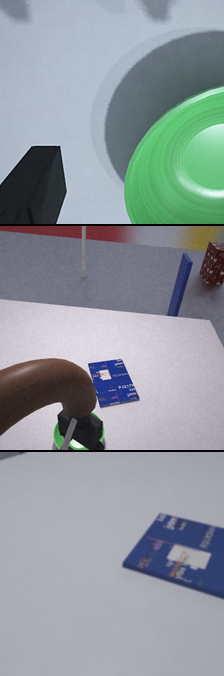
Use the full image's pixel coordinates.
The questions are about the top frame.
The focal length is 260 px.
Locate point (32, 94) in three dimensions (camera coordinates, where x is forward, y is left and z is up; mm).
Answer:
(212, 63, 14)

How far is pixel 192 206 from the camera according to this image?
229mm

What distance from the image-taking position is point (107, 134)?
0.22m

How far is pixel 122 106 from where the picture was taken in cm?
20.8

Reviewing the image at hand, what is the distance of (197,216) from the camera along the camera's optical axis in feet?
0.75

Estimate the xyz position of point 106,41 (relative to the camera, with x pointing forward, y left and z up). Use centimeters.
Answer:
(18.8, 0.4, 5.2)

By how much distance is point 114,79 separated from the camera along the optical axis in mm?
199

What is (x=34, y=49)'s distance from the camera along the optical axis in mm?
196

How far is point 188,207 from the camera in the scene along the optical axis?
228mm

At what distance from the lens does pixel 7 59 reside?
202 mm
